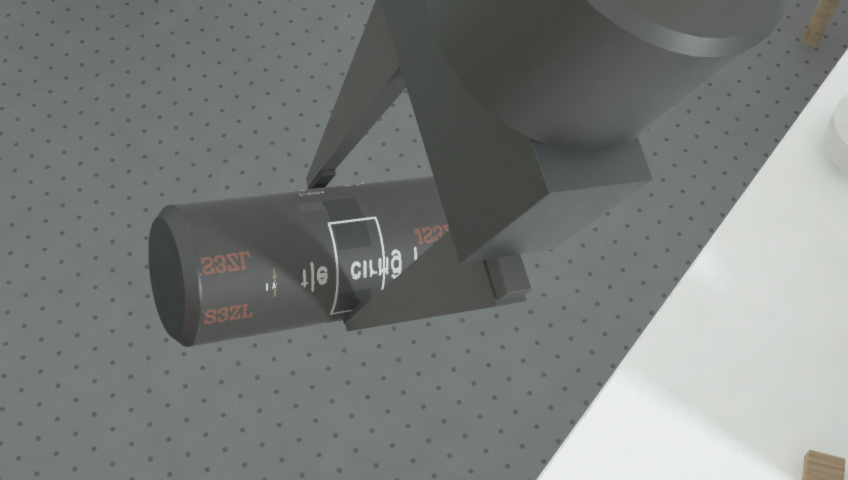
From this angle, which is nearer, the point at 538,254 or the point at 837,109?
the point at 837,109

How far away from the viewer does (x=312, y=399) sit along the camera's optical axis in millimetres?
1507

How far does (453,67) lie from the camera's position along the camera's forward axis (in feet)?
0.904

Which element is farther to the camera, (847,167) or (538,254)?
(538,254)

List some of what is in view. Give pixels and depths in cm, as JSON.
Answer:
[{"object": "can", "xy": [285, 256], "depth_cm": 40.6}]

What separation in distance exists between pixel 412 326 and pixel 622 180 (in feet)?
4.215

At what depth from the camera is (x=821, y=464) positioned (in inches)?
29.48

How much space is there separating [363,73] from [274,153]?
134.3cm

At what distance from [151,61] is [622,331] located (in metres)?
0.863

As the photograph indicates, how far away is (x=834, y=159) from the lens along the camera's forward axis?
882mm

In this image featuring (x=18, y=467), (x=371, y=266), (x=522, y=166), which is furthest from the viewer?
(x=18, y=467)

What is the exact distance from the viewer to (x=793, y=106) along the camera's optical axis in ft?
5.824

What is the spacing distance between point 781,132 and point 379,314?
4.844ft

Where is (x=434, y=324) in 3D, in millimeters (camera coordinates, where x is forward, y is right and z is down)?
(1568, 15, 119)

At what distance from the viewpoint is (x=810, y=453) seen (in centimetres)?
75.3

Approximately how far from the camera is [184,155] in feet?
5.605

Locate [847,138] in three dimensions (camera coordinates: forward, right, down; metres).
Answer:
(0.861, 0.327, -0.078)

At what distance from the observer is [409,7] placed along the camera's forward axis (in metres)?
0.329
